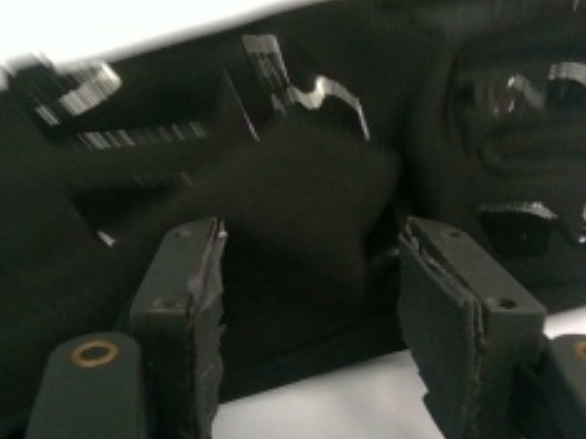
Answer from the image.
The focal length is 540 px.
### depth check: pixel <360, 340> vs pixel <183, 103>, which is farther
Pixel <183, 103> is further away.

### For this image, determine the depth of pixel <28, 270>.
Somewhere near 10.9 cm.

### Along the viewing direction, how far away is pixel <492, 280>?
The camera is 7.8 cm from pixel <492, 280>.

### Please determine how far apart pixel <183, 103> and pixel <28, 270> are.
Somewhere around 5.5 cm.

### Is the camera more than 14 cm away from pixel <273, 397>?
Nope

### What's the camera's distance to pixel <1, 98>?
It's about 13.7 cm away.

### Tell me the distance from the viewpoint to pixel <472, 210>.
Close to 10.9 cm.

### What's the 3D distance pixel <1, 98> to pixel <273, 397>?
Best guess: 10.2 cm.

